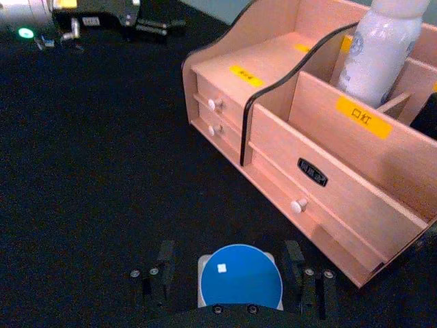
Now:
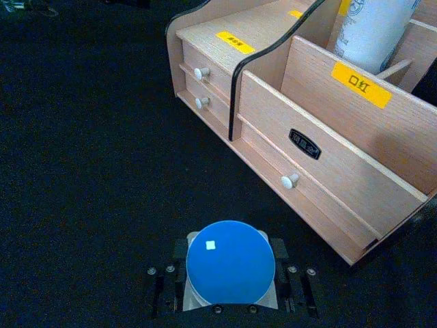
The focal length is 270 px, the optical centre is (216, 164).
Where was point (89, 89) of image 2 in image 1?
[109, 116]
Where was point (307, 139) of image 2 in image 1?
[314, 168]
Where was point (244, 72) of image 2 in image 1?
[255, 104]
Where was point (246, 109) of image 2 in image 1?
[256, 138]
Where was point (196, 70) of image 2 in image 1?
[209, 100]
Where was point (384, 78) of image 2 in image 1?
[385, 112]
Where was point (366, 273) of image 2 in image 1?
[374, 296]
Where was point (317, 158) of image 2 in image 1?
[324, 185]
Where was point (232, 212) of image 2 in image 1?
[244, 234]
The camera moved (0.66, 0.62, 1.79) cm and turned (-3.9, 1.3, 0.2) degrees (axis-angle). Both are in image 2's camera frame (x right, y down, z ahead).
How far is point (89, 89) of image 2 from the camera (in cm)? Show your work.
Same point in image 1: (109, 116)
Lens distortion: small
Corrected for the turn = (109, 116) rotated by (3.9, -1.3, -0.2) degrees = (100, 97)
Shift in x = 100 − 89 = 11 px
Pixels from centre = 100 − 216 = -116 px
Depth = (focal length × move right − pixels from centre × move ahead) ÷ shift = (270 × 0.66 − (-116) × 1.79) ÷ 11 = (178.2 − (-207.64)) ÷ 11 = 385.84 ÷ 11 = 35.1 cm
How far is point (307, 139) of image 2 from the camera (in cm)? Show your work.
Same point in image 1: (314, 168)
Lens distortion: small
Corrected for the turn = (314, 168) rotated by (3.9, -1.3, -0.2) degrees = (307, 149)
Shift in y = 149 − 139 = 10 px
Pixels from centre = 149 − 164 = -15 px
Depth = (focal length × move down − pixels from centre × move ahead) ÷ shift = (270 × 0.62 − (-15) × 1.79) ÷ 10 = (167.4 − (-26.85)) ÷ 10 = 194.25 ÷ 10 = 19.4 cm
